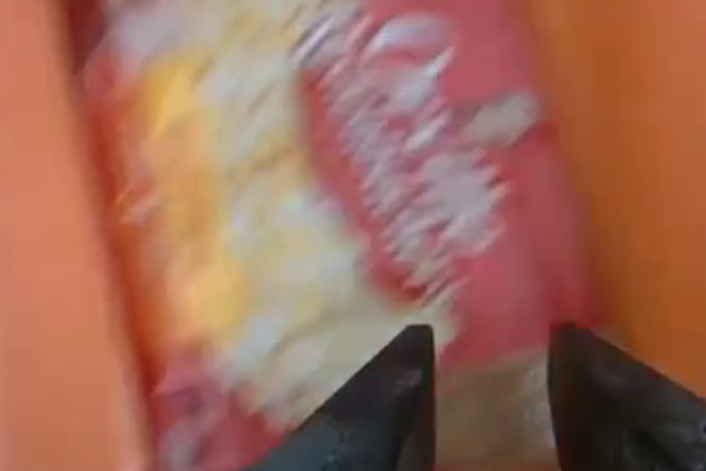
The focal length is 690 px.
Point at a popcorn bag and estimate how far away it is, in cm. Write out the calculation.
Position in the image: (340, 205)
Endpoints: (108, 212), (547, 121)
Apparent size = sqrt((547 - 108)^2 + (212 - 121)^2) = 448 px
True size: about 10.8 cm
Depth = focal length * true size / apparent size = 690 * 10.8 / 448 = 16.6 cm
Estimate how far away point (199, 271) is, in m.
0.166
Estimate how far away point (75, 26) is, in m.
0.171
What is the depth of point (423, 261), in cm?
15.9
